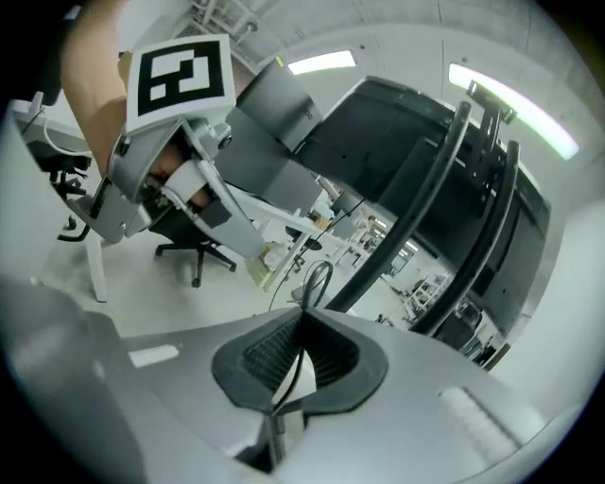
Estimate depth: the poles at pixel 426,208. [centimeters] 26.0
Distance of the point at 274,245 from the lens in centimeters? 124.5
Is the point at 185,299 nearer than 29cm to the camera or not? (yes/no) no
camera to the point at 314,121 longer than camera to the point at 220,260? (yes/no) no
